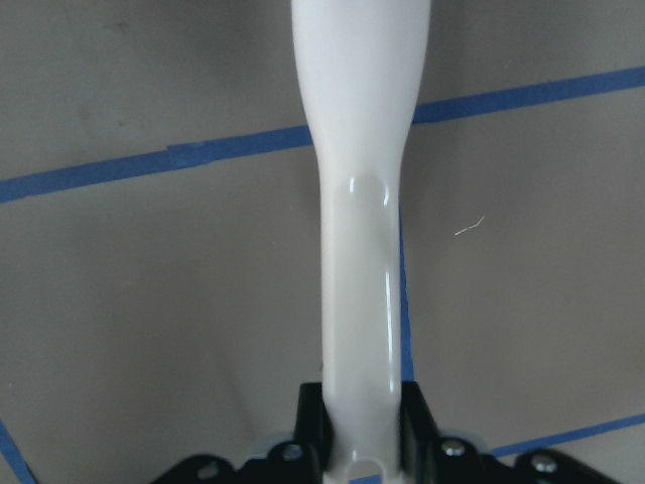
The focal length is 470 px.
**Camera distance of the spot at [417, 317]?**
Approx. 10.8 in.

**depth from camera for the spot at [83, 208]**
Approx. 8.7 in.

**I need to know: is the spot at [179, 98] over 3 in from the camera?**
Yes.

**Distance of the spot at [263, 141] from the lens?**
Approx. 8.7 in.

